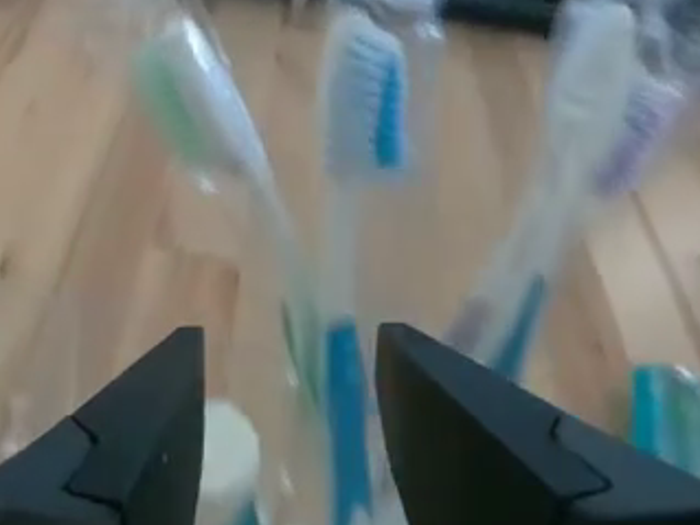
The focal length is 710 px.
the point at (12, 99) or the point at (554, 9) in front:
The point at (12, 99).
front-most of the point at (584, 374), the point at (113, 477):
The point at (113, 477).
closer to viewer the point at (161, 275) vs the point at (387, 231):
The point at (161, 275).
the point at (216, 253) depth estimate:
32.8 centimetres.
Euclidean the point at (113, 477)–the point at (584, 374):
30.2 centimetres.
